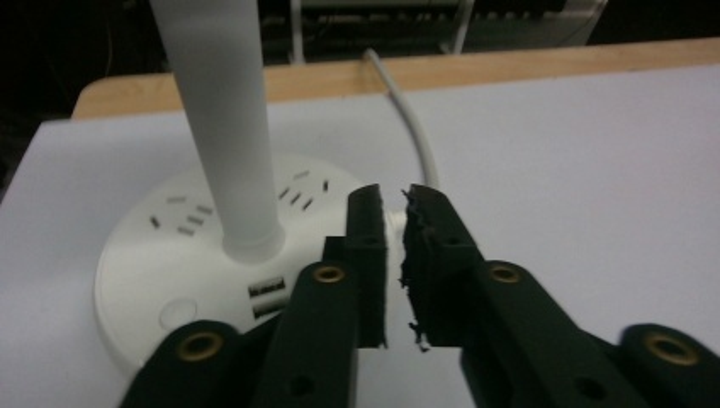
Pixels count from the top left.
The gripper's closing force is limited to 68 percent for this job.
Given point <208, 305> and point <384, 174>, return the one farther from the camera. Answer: Point <384, 174>.
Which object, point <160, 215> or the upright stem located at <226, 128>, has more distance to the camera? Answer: Point <160, 215>.
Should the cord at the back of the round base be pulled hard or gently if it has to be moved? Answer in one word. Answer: Gently
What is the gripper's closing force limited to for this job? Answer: The closing force is limited to 68 percent.
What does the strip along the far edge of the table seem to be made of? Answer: It seems to be made of light wood.
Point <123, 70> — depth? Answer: 1220 millimeters.
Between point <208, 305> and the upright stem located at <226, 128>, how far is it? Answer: 62 millimeters.
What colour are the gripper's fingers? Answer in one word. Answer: Black
